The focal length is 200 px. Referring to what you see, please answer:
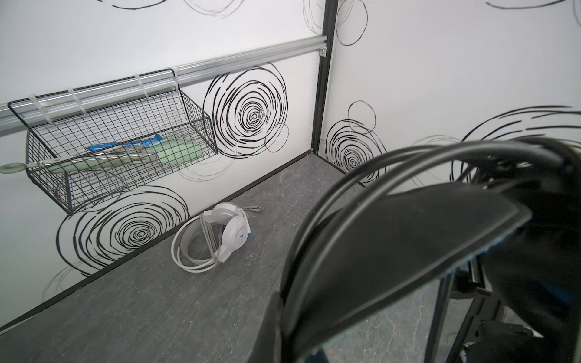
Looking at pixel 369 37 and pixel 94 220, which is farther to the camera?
pixel 369 37

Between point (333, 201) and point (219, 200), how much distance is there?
2.460 ft

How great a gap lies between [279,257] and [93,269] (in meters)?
0.546

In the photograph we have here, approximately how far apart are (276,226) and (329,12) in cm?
67.7

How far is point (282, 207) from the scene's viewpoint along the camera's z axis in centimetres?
73.7

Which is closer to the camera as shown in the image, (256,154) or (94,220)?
(94,220)

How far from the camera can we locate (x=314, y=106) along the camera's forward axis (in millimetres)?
872

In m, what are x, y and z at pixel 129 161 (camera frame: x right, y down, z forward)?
(-0.274, -0.037, 0.348)

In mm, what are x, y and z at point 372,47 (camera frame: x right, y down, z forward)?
(258, -394, 623)

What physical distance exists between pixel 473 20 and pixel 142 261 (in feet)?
3.309

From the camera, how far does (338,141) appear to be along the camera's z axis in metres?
0.890

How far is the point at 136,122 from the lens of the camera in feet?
1.507

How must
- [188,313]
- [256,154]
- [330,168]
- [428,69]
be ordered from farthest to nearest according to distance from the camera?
[330,168] > [256,154] > [428,69] > [188,313]

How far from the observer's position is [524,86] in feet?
1.398

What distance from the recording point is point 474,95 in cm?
49.3

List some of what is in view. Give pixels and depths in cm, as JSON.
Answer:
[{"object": "white headphones", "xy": [231, 233], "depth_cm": 56.0}]

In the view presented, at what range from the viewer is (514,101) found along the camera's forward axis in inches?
17.57

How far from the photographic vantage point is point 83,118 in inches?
15.66
